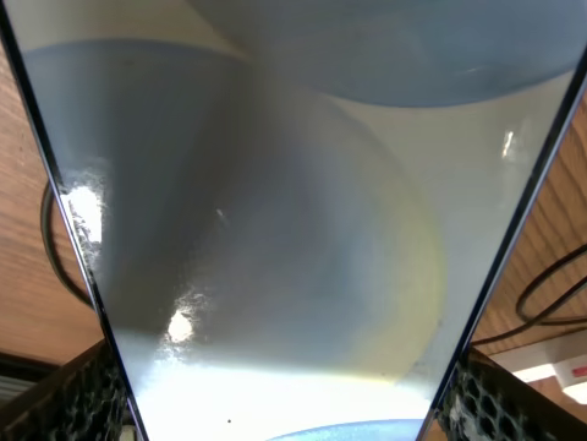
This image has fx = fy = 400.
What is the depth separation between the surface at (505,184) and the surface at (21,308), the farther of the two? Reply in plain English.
Estimated 22.2 cm.
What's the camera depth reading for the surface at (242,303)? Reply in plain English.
7.4 cm from the camera.
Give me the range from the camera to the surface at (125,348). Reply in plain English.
It's roughly 8.2 cm from the lens.
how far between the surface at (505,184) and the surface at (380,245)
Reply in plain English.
2.1 cm
